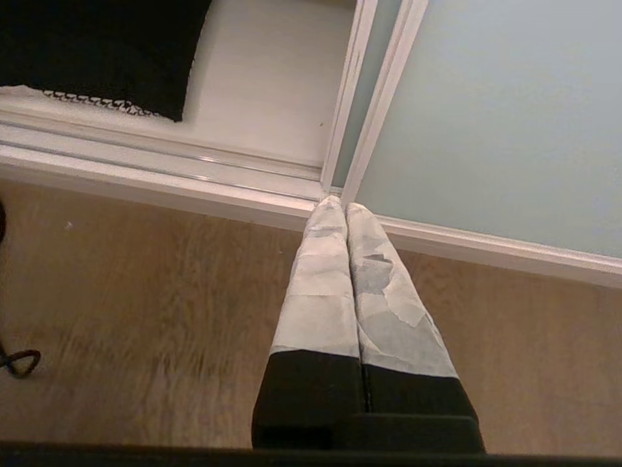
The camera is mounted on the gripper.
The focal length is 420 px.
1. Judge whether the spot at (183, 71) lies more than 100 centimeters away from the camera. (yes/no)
No
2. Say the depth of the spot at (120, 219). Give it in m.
Approx. 0.757 meters
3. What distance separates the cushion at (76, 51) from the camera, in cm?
Approx. 69.0 centimeters
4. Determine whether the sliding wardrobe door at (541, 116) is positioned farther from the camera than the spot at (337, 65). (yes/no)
No
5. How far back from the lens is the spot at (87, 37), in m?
Approx. 0.703 meters
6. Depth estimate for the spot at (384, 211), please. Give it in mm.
Approx. 701 millimeters
